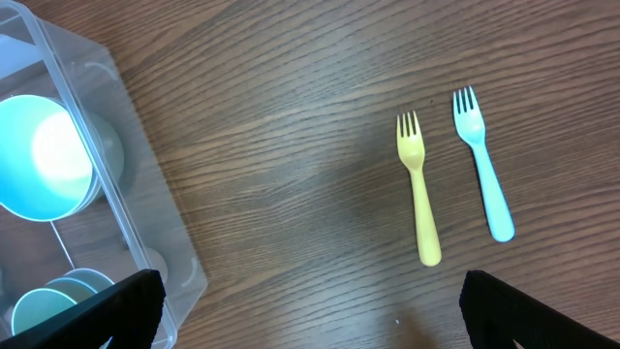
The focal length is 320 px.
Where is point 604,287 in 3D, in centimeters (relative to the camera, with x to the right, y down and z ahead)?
(30.0, 11.5, 31.5)

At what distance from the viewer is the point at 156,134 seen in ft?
1.142

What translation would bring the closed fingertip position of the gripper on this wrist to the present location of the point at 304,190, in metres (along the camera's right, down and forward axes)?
(-0.003, -0.016, 0.243)

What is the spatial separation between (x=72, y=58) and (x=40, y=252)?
10.39 inches

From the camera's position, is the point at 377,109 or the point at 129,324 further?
the point at 377,109

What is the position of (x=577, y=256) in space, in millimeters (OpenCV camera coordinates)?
(273, 84, 313)

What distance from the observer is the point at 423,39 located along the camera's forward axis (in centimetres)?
30.1

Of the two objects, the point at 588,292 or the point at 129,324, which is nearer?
the point at 129,324

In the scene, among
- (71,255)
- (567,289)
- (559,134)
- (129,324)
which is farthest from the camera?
(71,255)

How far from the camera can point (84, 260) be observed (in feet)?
1.257

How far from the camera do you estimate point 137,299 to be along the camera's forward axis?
8.3 centimetres

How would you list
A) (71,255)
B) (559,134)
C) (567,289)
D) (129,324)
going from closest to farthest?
(129,324) → (559,134) → (567,289) → (71,255)

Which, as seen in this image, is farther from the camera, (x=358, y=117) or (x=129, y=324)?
(x=358, y=117)

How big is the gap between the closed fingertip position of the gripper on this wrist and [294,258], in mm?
263

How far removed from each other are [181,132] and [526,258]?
1.270ft

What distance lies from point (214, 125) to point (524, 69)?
31.2 centimetres

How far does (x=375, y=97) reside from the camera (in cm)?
31.4

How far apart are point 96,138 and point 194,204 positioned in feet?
0.412

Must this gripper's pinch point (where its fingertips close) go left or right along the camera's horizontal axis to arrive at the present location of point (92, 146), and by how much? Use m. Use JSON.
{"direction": "left", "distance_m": 0.172}

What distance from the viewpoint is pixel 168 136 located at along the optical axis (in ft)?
1.137

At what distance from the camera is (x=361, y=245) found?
1.112 ft

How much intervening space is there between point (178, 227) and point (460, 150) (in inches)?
12.29

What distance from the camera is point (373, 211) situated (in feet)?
1.089

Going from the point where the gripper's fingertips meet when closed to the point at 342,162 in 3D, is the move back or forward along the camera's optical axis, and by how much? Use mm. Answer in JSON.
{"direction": "forward", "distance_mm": 233}

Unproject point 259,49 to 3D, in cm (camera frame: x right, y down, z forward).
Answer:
(-4.9, -12.6, 32.1)

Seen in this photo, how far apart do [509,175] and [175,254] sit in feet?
1.157

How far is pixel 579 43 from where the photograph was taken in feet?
0.935
